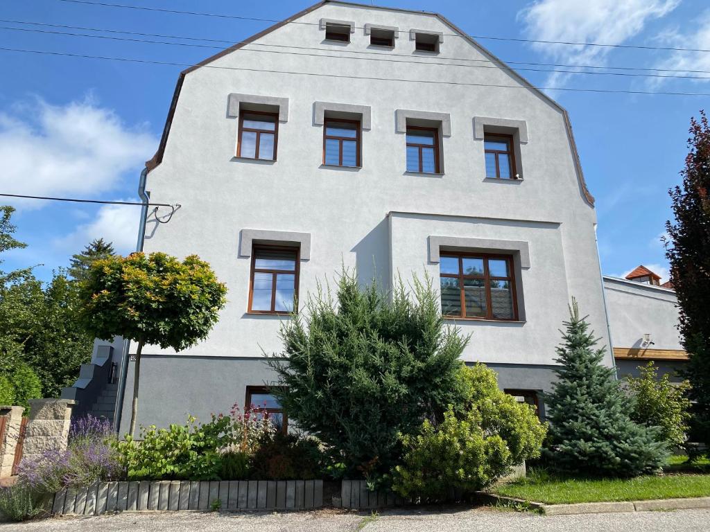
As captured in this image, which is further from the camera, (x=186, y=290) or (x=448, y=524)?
(x=186, y=290)

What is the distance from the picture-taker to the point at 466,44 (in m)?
14.9

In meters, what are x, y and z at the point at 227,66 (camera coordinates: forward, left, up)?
(13.52, 3.19, 4.98)

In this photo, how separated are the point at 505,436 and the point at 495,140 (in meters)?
9.33

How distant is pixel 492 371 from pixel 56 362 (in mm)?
22757

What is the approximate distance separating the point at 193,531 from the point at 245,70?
1088cm

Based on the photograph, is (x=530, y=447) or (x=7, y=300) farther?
(x=7, y=300)

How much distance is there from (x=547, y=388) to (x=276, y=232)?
704 cm

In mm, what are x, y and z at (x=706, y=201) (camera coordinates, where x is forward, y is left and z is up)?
(10906, -7071, 1303)

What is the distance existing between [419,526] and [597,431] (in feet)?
12.6

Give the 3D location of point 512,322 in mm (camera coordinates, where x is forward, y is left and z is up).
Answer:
(12531, -3642, -1305)

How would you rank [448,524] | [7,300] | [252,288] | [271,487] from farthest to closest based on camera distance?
[7,300] → [252,288] → [271,487] → [448,524]

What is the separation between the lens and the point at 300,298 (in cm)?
1198

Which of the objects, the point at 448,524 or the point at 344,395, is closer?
the point at 448,524

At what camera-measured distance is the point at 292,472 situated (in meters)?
7.65

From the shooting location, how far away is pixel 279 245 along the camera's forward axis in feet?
41.2

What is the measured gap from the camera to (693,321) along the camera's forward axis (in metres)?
11.1

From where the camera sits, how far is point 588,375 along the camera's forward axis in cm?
919

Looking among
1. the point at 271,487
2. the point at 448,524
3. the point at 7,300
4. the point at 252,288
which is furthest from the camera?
the point at 7,300

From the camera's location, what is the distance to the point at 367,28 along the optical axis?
14.5 meters

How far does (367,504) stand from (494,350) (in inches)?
231

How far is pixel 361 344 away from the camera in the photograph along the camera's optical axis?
308 inches

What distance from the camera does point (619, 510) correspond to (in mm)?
6734
